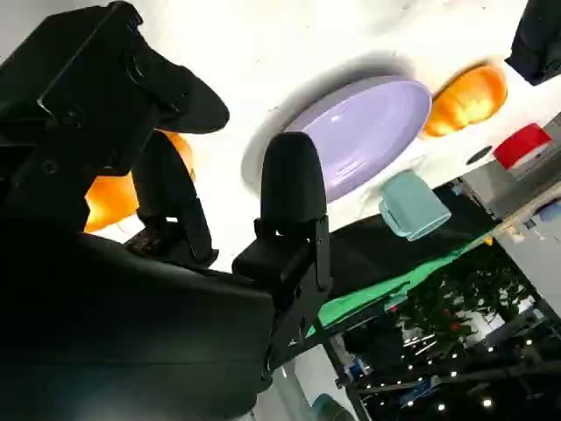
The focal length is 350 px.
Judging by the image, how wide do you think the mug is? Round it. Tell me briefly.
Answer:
The real width of the mug is roughly 9 cm.
